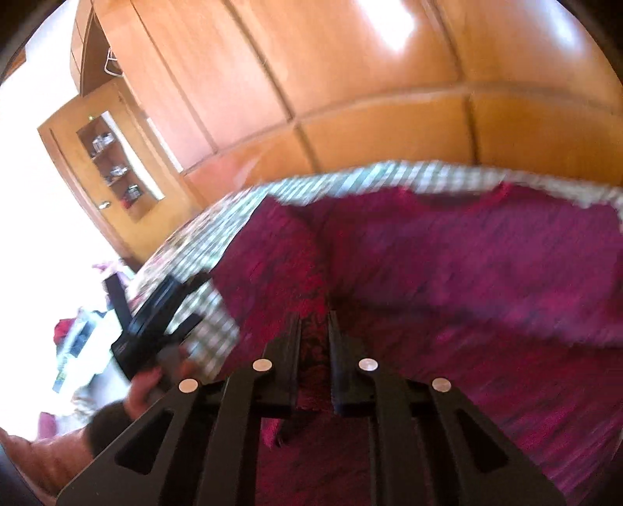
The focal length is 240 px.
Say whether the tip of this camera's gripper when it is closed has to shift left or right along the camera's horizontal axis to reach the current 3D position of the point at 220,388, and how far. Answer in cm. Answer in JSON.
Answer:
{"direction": "left", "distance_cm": 3.2}

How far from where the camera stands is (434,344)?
0.16 meters

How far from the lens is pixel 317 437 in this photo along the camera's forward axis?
13.9 cm

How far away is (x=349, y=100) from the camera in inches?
16.22

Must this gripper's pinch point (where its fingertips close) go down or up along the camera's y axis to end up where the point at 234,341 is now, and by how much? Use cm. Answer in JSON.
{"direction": "down", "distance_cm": 6.1}

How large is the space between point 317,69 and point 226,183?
59.3cm

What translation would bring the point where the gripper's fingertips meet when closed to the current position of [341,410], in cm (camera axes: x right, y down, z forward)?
(0.7, 1.0, -6.6)

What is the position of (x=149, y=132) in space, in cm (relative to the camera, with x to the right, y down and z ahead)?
(-148.6, -116.0, 156.6)

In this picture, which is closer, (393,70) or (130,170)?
(393,70)

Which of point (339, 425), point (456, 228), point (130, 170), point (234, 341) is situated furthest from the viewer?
point (130, 170)

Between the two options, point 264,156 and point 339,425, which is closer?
point 339,425

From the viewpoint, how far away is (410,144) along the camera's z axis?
1.385 ft

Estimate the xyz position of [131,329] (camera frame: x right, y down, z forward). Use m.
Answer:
(-0.180, 0.069, 0.181)

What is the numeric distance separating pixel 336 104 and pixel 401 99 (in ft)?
0.47

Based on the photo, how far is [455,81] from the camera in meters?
0.27

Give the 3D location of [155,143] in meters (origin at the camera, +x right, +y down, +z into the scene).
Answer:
(-1.436, -1.070, 1.644)

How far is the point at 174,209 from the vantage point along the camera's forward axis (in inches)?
76.30

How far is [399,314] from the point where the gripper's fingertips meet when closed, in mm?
97

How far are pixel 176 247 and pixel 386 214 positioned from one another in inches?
21.16

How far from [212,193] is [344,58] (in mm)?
809

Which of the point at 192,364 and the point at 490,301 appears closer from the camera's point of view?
the point at 490,301

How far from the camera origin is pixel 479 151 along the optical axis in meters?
0.34

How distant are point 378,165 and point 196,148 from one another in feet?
2.33

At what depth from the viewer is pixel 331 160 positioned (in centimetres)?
56.0

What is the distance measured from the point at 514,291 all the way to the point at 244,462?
20.3 cm

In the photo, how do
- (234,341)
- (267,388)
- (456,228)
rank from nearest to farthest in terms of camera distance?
(267,388)
(456,228)
(234,341)

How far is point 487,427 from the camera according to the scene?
42 mm
